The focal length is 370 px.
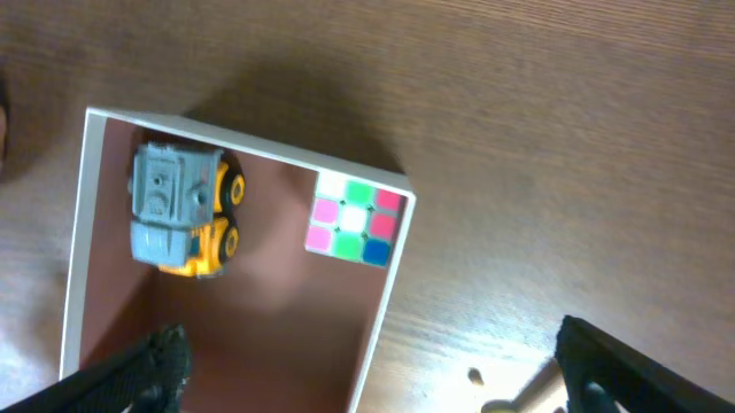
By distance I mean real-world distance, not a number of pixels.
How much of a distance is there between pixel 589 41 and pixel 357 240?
224 mm

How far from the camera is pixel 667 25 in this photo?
0.266m

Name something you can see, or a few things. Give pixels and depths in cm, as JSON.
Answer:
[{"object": "container", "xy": [247, 142], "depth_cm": 24.4}]

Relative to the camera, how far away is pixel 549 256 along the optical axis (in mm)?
300

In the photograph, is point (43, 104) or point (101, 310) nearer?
point (101, 310)

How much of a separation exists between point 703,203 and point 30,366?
0.600m

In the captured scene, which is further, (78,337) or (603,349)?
(78,337)

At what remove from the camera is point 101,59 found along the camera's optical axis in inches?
11.64

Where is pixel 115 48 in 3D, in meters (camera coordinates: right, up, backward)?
(-0.198, 0.125, -0.294)

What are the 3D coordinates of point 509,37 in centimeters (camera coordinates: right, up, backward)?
(10.7, 12.4, -27.4)

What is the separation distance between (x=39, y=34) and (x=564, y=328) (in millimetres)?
406

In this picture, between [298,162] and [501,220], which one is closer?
[298,162]

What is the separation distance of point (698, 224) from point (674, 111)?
0.090m

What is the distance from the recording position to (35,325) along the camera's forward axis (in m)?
0.341

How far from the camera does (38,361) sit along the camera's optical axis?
347 millimetres

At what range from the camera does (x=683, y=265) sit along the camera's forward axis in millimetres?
294

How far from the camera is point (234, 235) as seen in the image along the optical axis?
29.9 cm

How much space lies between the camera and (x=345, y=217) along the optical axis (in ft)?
0.803
